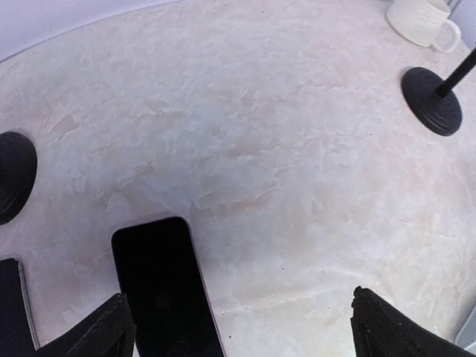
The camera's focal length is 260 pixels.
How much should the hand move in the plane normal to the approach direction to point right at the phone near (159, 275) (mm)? Left by 65 millimeters, then down by 70 millimeters
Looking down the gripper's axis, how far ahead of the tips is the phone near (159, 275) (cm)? 8.1 centimeters
